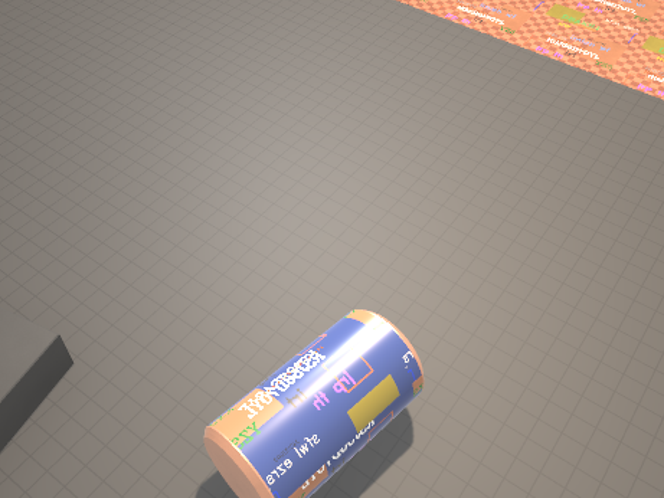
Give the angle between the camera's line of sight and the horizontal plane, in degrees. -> 50°
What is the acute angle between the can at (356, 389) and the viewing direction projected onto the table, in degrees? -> 45°
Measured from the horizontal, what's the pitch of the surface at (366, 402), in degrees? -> 47°
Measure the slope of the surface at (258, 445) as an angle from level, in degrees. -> 10°
